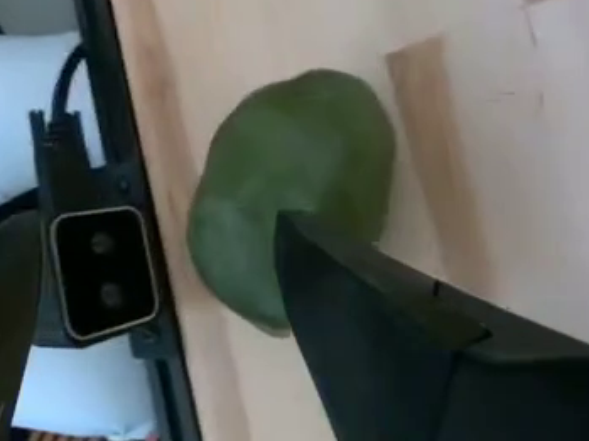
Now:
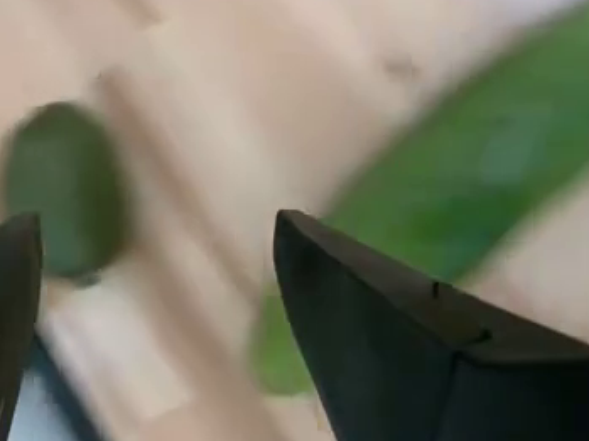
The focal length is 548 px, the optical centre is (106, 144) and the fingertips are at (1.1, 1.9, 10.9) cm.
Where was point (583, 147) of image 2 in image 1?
out of view
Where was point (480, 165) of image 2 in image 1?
out of view
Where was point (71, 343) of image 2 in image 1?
[206, 386]
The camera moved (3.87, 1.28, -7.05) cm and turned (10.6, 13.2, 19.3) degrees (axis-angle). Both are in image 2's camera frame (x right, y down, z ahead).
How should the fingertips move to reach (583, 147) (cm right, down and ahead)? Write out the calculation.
In image 1: out of view, so can't triangulate
Depth by eye ≈ 13.9 cm
Right of the camera = (x - centre x) * depth / focal length = (583 - 106) * 13.9 / 548 = 12.1 cm
Down from the camera = (y - centre y) * depth / focal length = (147 - 144) * 13.9 / 548 = 0.1 cm
From the fingertips = (right, down, depth) - fingertips = (12.1, 0.1, 13.9) - (1.1, 1.9, 10.9) = (11.0, -1.8, 3.0) cm
Would closing now pinch that exact spot? no
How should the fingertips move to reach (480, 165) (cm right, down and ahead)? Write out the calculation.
In image 1: out of view, so can't triangulate
Depth by eye ≈ 14.7 cm
Right of the camera ≈ 10.2 cm
Down from the camera ≈ 0.6 cm
From the fingertips = (right, down, depth) - fingertips = (10.2, 0.6, 14.7) - (1.1, 1.9, 10.9) = (9.1, -1.3, 3.8) cm
Would closing now pinch that exact spot? no
